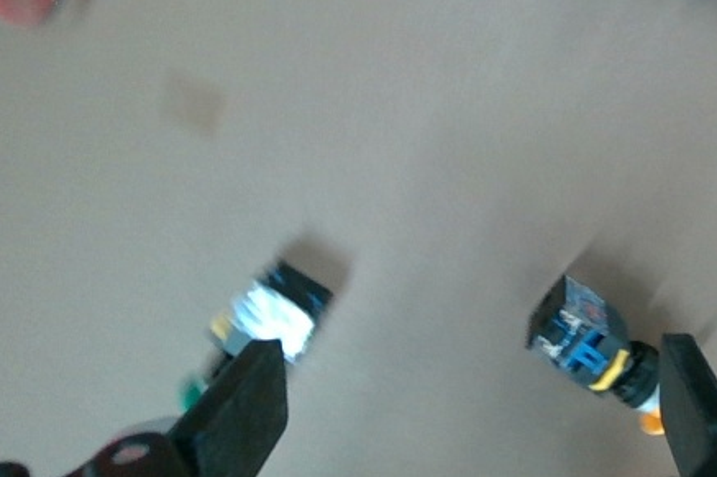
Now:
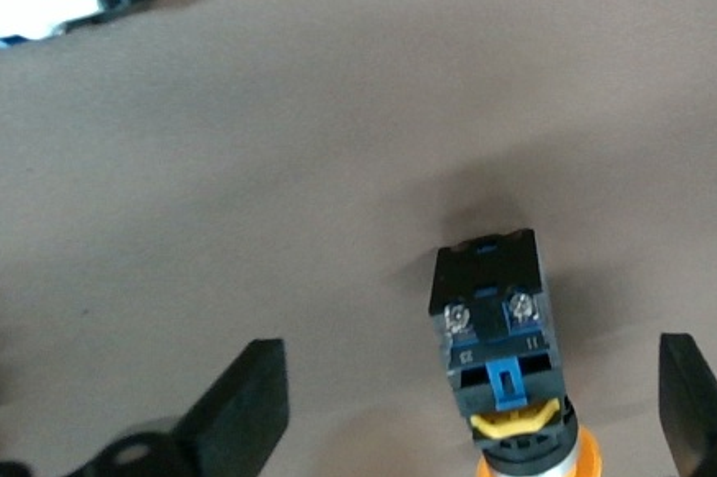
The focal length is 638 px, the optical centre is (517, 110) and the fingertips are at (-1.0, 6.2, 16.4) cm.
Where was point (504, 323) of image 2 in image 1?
[565, 330]
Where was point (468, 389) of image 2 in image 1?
[577, 373]
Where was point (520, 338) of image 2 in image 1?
[577, 332]
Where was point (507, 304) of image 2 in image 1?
[559, 319]
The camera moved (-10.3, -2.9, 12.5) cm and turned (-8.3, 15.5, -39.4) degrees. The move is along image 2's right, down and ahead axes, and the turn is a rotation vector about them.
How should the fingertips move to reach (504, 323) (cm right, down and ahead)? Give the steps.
Same point in image 1: (565, 330)
Lens distortion: small
Without the rotation = (565, 330) rotated by (8.3, -15.5, 39.4) degrees = (283, 167)
Parallax in x = 283 - 504 = -221 px
Pixels from centre = 283 - 517 = -234 px
Depth = (focal length * move right - pixels from centre * move ahead) / parallax = (638 * (-10.3) - (-234) * 12.5) / (-221) = (-6571.4 - (-2925)) / (-221) = -3646.4 / (-221) = 16.5 cm
Right of the camera = (x - centre x) * depth / focal length = (504 - 517) * 16.5 / 638 = -0.3 cm
Down from the camera = (y - centre y) * depth / focal length = (323 - 110) * 16.5 / 638 = 5.5 cm
From the fingertips = (right, down, depth) - fingertips = (-0.3, 5.5, 16.5) - (-1.0, 6.2, 16.4) = (0.7, -0.7, 0.1) cm
Would closing now pinch that exact spot? yes
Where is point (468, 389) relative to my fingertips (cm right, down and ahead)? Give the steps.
Same point in image 1: (577, 373)
Lens distortion: small
Without the rotation = (577, 373) rotated by (8.3, -15.5, 39.4) degrees = (266, 207)
Parallax in x = 266 - 468 = -202 px
Pixels from centre = 266 - 517 = -251 px
Depth = (focal length * move right - pixels from centre * move ahead) / parallax = (638 * (-10.3) - (-251) * 12.5) / (-202) = (-6571.4 - (-3137.5)) / (-202) = -3433.9 / (-202) = 17.0 cm
Right of the camera = (x - centre x) * depth / focal length = (468 - 517) * 17.0 / 638 = -1.3 cm
Down from the camera = (y - centre y) * depth / focal length = (389 - 110) * 17.0 / 638 = 7.4 cm
From the fingertips = (right, down, depth) - fingertips = (-1.3, 7.4, 17.0) - (-1.0, 6.2, 16.4) = (-0.3, 1.2, 0.6) cm
Would closing now pinch that exact spot? maybe
